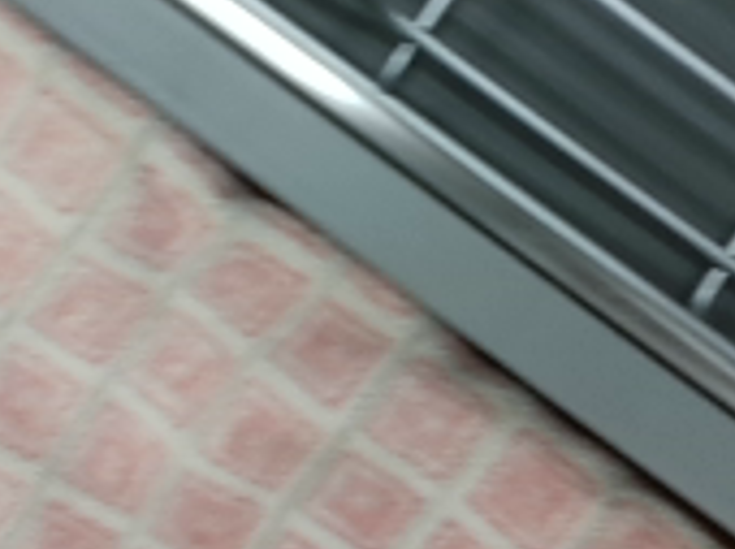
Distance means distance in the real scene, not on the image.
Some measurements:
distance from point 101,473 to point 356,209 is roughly 7.9 centimetres
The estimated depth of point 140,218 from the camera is 24.0 centimetres.
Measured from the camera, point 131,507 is 25.7 centimetres away.
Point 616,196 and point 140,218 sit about 11.7 centimetres from each other.
